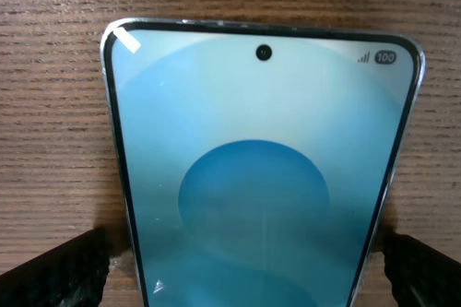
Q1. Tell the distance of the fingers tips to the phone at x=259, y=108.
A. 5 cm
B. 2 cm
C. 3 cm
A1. A

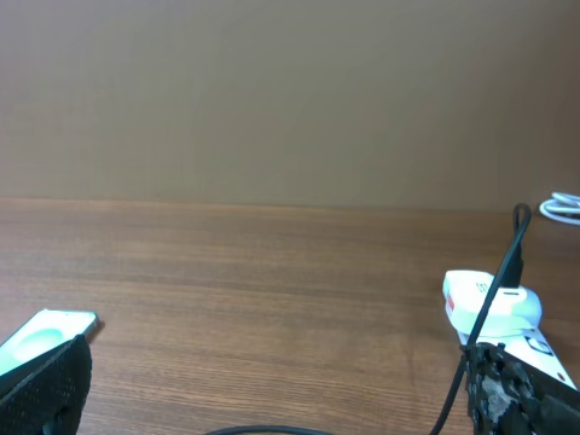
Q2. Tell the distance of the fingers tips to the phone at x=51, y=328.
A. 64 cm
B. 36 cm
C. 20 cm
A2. B

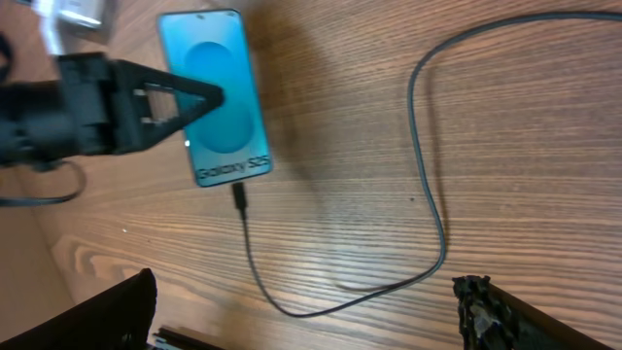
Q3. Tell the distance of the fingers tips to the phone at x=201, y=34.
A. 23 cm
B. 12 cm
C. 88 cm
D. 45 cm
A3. A

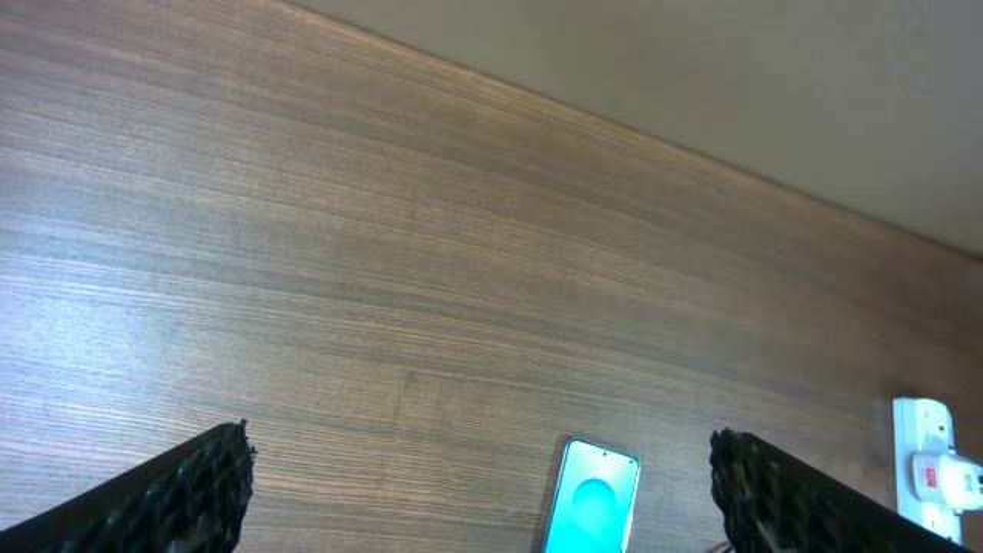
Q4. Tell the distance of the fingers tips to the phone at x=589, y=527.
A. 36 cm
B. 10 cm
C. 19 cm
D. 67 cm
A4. A

